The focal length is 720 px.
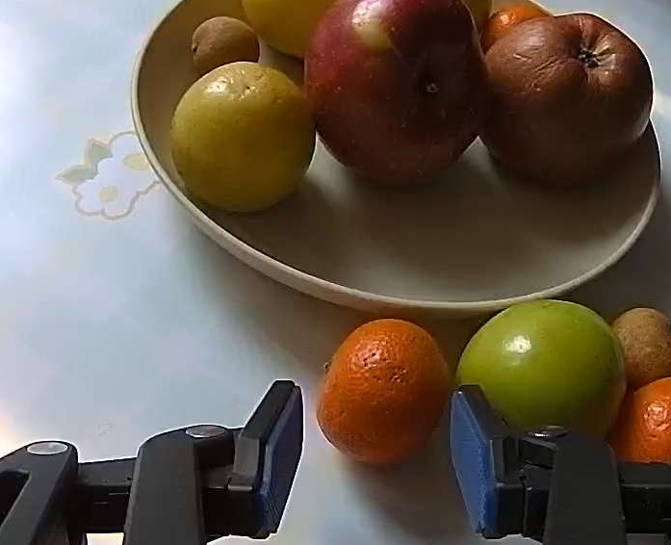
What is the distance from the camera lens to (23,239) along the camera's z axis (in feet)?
0.736

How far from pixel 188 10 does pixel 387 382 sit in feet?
0.583

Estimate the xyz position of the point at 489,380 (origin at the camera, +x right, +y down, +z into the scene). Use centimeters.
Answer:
(3.9, 2.8, 17.8)

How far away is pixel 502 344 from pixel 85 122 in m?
0.176

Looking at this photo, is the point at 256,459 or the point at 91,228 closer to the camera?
the point at 256,459

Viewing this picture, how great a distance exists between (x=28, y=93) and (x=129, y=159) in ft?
0.197

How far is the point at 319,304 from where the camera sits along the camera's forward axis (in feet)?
0.737

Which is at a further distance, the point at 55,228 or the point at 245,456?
the point at 55,228

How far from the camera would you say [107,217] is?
0.234m

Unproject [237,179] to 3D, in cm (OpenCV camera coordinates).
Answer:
(-3.0, -2.8, 21.6)

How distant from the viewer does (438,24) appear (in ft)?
0.697

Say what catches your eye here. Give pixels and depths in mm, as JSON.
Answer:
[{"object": "green apple", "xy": [540, 366], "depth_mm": 173}, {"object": "beige plate", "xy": [405, 266], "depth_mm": 234}, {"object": "mandarin", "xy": [383, 390], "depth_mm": 172}]

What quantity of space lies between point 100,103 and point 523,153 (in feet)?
0.532

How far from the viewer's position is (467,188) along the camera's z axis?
259mm

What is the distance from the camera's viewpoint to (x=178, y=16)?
266 mm

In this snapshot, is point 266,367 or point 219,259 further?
point 219,259

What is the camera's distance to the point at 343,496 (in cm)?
18.9

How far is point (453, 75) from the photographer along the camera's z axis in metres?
0.220
